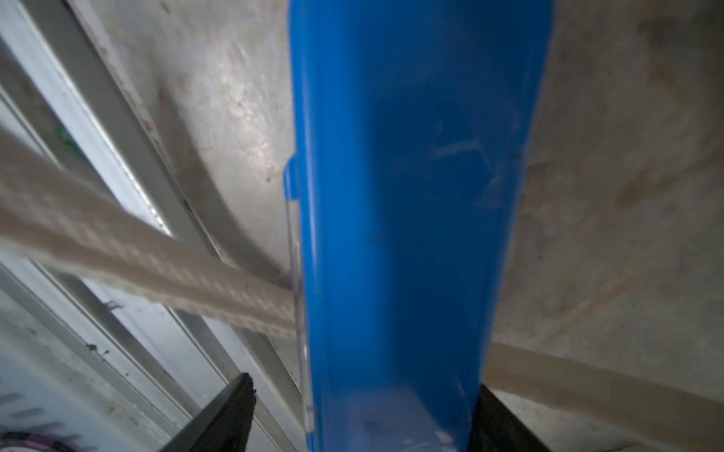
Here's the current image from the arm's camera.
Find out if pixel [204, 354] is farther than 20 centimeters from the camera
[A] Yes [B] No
[B] No

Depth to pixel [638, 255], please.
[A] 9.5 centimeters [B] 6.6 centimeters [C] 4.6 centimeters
[A] 9.5 centimeters

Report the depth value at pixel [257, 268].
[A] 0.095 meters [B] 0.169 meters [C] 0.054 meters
[A] 0.095 meters

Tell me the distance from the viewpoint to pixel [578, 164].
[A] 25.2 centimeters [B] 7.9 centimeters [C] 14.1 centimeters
[B] 7.9 centimeters

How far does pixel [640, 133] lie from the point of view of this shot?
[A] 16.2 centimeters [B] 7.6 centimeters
[B] 7.6 centimeters

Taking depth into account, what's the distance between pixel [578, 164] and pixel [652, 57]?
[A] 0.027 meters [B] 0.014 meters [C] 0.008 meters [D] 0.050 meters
[A] 0.027 meters

